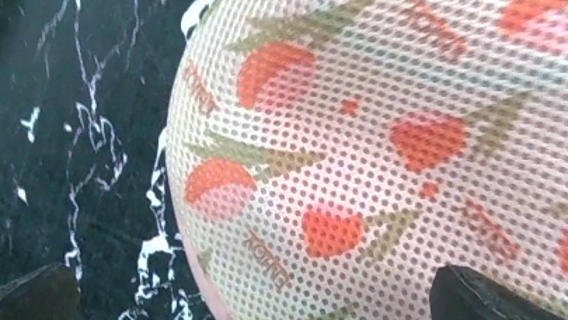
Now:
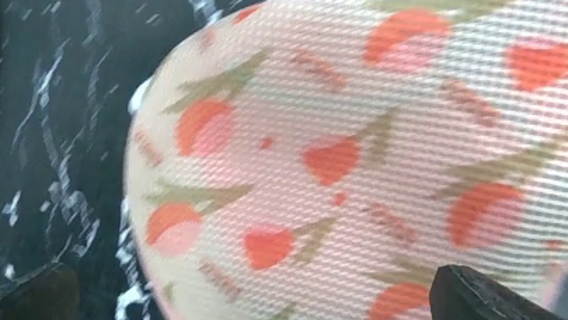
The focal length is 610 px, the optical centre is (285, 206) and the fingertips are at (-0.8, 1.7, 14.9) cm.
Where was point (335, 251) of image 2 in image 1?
[413, 253]
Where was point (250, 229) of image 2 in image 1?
[311, 207]
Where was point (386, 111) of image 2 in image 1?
[513, 95]
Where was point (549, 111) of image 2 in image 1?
out of view
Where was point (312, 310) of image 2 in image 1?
[374, 317]
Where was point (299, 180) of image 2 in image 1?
[382, 158]
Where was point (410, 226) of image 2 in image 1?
[510, 239]
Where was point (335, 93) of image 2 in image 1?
[451, 61]
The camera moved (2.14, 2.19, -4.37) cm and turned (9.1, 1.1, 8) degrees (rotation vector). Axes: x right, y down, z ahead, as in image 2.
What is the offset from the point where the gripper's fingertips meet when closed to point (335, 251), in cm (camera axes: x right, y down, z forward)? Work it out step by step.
Same point in image 1: (413, 253)
Lens distortion: small
With the camera's turn undone = (413, 253) rotated by (-9.1, -1.1, -8) degrees = (416, 334)
Shift in y = 334 - 251 = 83 px
Pixels from centre = 334 - 206 = 128 px
Depth = (focal length * move down - pixels from centre * move ahead) / shift = (610 * 2.19 - 128 * (-4.37)) / 83 = (1335.9 - (-559.36)) / 83 = 1895.26 / 83 = 22.8 cm
Right of the camera = (x - centre x) * depth / focal length = (335 - 285) * 22.8 / 610 = 1.9 cm
Down from the camera = (y - centre y) * depth / focal length = (251 - 206) * 22.8 / 610 = 1.7 cm
From the fingertips = (right, down, depth) - fingertips = (1.9, 1.7, 22.8) - (-0.8, 1.7, 14.9) = (2.7, 0.0, 7.9) cm
Between the fingers? no
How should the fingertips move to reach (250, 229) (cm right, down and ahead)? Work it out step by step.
Same point in image 1: (311, 207)
Lens distortion: small
With the camera's turn undone = (311, 207) rotated by (-9.1, -1.1, -8) degrees = (306, 302)
Shift in y = 302 - 229 = 73 px
Pixels from centre = 302 - 206 = 96 px
Depth = (focal length * move down - pixels from centre * move ahead) / shift = (610 * 2.19 - 96 * (-4.37)) / 73 = (1335.9 - (-419.52)) / 73 = 1755.42 / 73 = 24.0 cm
Right of the camera = (x - centre x) * depth / focal length = (250 - 285) * 24.0 / 610 = -1.4 cm
Down from the camera = (y - centre y) * depth / focal length = (229 - 206) * 24.0 / 610 = 0.9 cm
From the fingertips = (right, down, depth) - fingertips = (-1.4, 0.9, 24.0) - (-0.8, 1.7, 14.9) = (-0.6, -0.8, 9.1) cm
Between the fingers? no
